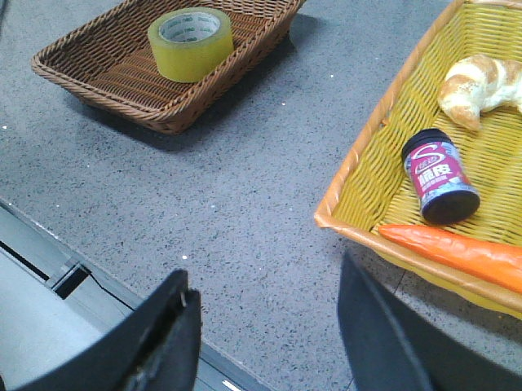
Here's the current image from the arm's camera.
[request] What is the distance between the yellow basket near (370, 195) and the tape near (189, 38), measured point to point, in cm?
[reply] 34.3
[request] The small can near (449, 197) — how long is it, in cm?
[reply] 8.8
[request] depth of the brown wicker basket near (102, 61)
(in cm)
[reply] 57.6
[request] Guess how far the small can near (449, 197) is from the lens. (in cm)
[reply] 33.3
